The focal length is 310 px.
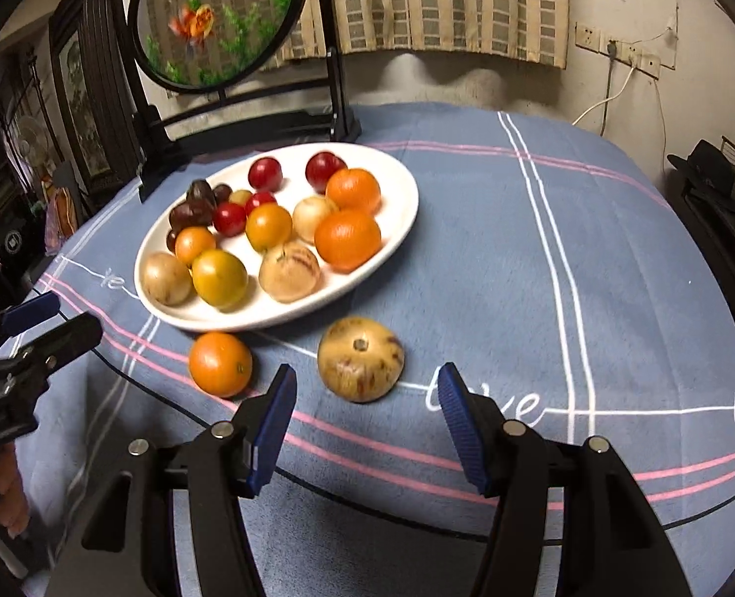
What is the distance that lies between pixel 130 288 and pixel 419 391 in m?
0.29

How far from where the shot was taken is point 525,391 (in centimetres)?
14.4

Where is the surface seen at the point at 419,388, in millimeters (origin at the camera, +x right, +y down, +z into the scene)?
(28, 48, 157)

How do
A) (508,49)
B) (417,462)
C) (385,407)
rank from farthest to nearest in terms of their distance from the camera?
(508,49), (385,407), (417,462)

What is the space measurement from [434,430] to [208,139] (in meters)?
0.48

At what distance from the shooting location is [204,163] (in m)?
0.41

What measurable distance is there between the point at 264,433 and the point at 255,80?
1.21 m

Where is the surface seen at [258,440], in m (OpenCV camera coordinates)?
(-0.030, 0.039, 0.073)

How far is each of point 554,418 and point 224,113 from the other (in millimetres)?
1374

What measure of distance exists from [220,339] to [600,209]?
33.0cm

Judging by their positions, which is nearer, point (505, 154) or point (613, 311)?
point (613, 311)

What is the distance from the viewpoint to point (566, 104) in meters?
0.66

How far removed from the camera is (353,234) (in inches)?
7.37

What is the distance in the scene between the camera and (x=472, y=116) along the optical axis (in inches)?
14.90

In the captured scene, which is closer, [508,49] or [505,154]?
[505,154]

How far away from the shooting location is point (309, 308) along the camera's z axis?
0.17 m

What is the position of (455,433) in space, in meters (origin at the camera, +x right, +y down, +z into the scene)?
(0.030, 0.046, 0.094)

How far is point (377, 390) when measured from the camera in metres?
0.14

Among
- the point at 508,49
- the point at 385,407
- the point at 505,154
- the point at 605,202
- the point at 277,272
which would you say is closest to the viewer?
the point at 385,407

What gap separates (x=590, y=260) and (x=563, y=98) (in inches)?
34.39

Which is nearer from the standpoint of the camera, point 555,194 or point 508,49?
point 555,194

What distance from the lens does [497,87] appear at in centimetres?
71.1

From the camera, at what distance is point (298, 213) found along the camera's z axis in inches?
8.59
